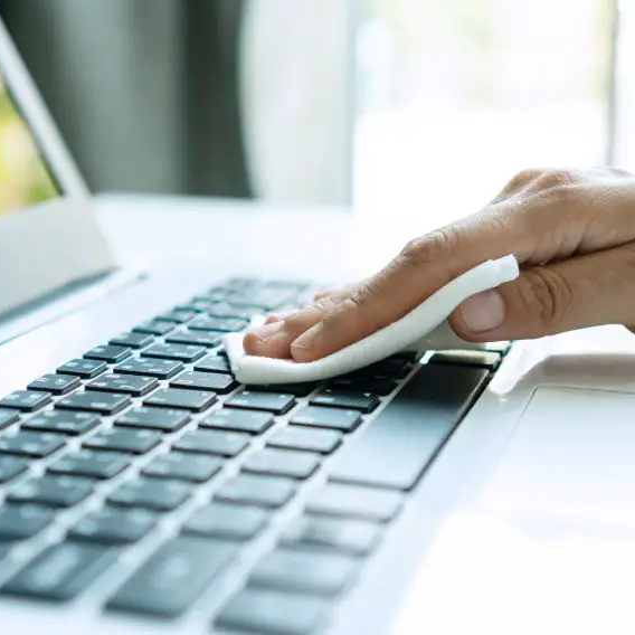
1. How far does the white wet wipe @ (x=384, y=339) lie from the point of view of this shot? Don't use digits.
Five hundred ninety-nine millimetres
